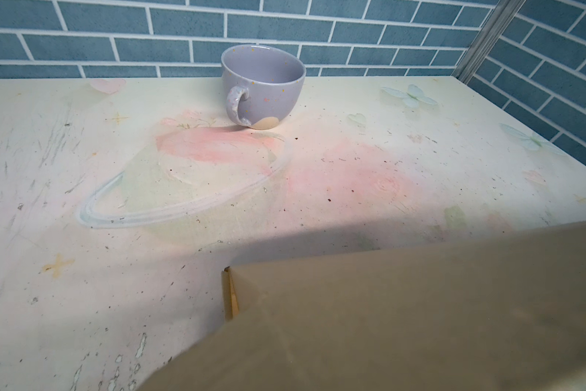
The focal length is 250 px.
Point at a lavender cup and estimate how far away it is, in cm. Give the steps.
Location: (262, 72)
Endpoints: (263, 45), (263, 129)
Apparent span = 129 - 45 = 84 px
Real span ≈ 12.7 cm
Depth = focal length * real span / apparent span = 250 * 12.7 / 84 = 37.8 cm
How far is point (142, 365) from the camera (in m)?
0.187
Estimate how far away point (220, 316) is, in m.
0.215
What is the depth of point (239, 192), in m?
0.303
